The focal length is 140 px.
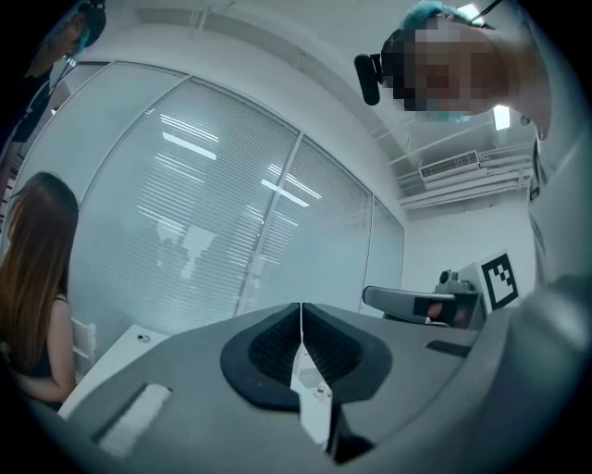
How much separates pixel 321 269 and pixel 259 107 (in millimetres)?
1347

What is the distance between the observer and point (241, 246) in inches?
29.15

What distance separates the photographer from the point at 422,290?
1.60 m

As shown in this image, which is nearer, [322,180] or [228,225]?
[228,225]

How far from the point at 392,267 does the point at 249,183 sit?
6.397ft

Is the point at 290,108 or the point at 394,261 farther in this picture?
the point at 394,261

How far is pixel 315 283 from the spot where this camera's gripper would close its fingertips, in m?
0.92

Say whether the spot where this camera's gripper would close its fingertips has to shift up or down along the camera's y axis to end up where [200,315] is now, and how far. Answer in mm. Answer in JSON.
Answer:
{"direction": "down", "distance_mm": 354}

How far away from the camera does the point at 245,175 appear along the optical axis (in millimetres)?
779

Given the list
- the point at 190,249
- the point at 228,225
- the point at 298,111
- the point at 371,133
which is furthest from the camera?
the point at 371,133

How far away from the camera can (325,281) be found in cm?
101.3

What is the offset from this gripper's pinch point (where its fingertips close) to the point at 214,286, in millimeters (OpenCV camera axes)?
(-437, 208, 530)

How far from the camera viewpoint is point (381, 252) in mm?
1502

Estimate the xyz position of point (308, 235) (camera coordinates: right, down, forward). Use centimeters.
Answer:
(8.1, -0.4, 97.6)

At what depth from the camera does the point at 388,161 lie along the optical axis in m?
2.02

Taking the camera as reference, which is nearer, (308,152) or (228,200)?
(228,200)

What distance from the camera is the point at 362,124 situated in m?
1.66

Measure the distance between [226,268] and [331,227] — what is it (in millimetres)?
813

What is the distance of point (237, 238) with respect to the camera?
73.0 cm

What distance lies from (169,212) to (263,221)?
1.670 feet

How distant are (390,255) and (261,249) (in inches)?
66.77

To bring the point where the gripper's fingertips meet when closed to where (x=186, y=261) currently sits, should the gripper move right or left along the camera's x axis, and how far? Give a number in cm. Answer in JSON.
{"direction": "left", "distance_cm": 55.4}

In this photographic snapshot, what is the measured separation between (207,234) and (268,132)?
830 millimetres

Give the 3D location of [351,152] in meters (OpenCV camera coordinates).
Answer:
(0.613, -0.954, 1.388)

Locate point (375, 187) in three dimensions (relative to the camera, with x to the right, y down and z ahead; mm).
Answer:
(986, -617, 1578)

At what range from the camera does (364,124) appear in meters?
1.64

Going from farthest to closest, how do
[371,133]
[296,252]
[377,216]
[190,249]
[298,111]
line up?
[371,133] > [377,216] > [298,111] > [296,252] > [190,249]
